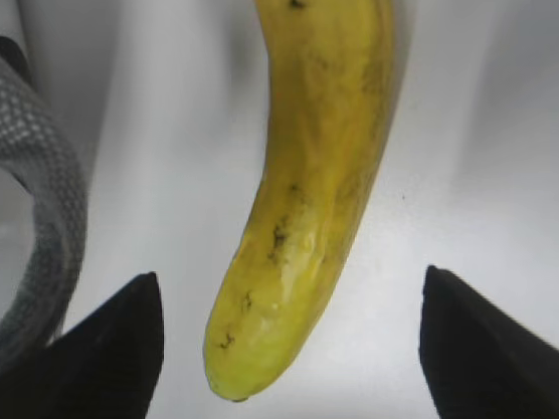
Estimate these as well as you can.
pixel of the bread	no bread in view
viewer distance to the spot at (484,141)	17.0 centimeters
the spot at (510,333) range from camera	8.7 centimeters
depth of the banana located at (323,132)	14.3 centimeters
